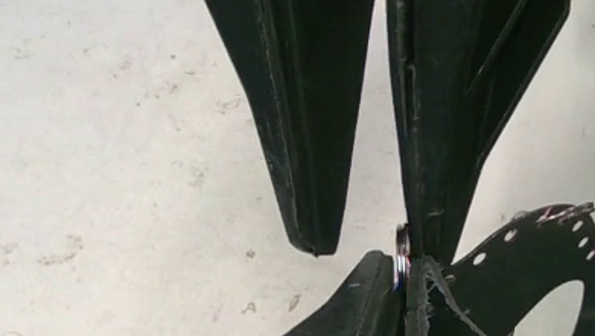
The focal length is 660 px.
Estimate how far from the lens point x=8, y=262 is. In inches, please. 16.4 in
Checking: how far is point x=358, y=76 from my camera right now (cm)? 16.6 cm
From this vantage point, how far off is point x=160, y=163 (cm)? 46.1 cm
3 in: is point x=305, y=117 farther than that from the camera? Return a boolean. True
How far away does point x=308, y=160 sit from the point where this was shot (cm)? 14.6 cm
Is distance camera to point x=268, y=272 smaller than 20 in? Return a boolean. True
